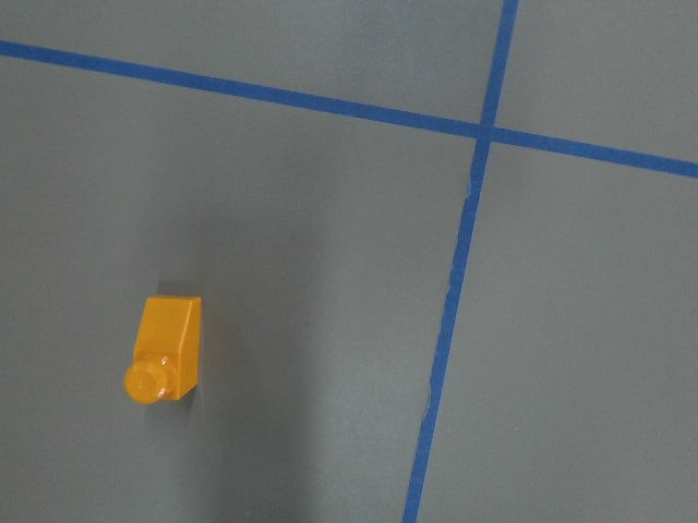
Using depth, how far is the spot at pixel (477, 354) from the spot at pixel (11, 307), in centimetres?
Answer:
~33 centimetres
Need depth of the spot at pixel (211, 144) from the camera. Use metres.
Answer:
~0.35 metres
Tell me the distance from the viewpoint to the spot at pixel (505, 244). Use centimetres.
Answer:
~35 centimetres
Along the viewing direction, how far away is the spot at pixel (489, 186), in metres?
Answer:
~0.35 metres
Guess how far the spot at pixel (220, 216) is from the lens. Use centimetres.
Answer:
~35 centimetres
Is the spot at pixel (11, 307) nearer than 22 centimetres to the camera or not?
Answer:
nope
